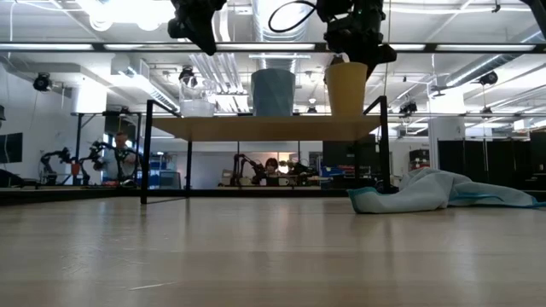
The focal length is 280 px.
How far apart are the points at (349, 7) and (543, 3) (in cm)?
30.6
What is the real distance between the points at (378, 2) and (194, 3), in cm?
34.8
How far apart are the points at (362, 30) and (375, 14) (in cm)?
7.1
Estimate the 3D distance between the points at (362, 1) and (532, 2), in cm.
26.2
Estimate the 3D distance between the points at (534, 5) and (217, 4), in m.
0.555
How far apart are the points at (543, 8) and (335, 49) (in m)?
0.329
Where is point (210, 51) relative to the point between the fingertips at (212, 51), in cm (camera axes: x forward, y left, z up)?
0.4, 0.6, 0.1
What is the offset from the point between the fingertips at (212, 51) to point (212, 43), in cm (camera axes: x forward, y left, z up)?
-1.4, -0.1, 1.0
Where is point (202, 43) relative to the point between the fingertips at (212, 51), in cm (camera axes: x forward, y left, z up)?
-0.3, 2.0, 1.5
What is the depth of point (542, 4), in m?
0.411
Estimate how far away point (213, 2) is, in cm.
58.2
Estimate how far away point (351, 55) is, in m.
0.550
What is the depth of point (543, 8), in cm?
41.2
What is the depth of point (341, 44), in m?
0.597
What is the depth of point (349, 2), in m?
0.570
